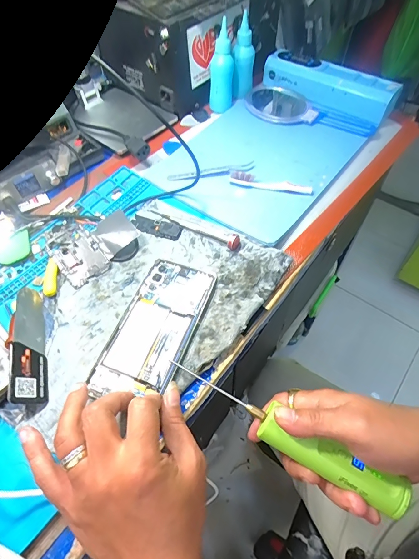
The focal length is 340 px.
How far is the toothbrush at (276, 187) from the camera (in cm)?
42.8
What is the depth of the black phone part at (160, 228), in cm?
40.8
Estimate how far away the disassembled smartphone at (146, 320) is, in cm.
33.4
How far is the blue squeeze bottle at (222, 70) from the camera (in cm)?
49.5
